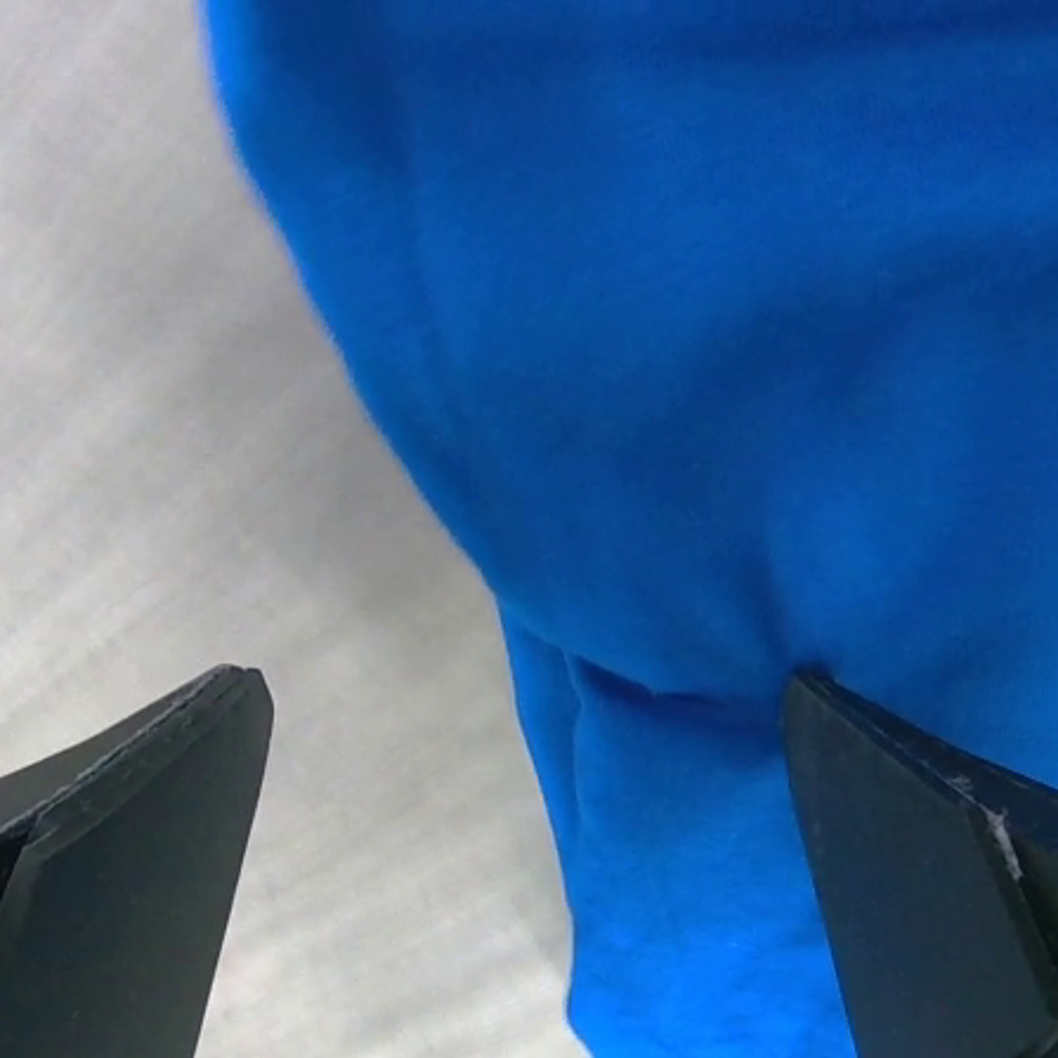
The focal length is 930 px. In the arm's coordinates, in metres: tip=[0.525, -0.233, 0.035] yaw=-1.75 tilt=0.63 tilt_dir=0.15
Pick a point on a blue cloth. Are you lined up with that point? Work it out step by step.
Blue cloth: pixel (851, 336)
Spot straight below the gripper: (533, 670)
Offset right in the image ≈ 0.045 m
Offset up in the image ≈ 0.055 m
Image right, in the arm's axes = (cos(yaw), sin(yaw)) = (cos(-1.75), sin(-1.75)) = (-0.178, -0.984)
Image up, in the arm's axes = (-sin(yaw), cos(yaw)) = (0.984, -0.178)
Move = offset right × image right + offset up × image up = 0.045 × (-0.178, -0.984) + 0.055 × (0.984, -0.178) = (0.046, -0.054) m
New position = tip + move = (0.525, -0.233) + (0.046, -0.054) = (0.571, -0.287) m
Length of the move = √(0.046² + (-0.054)²) = 0.071 m
Lined up (within 0.02 m)? 0.071 ≥ 0.02, so no
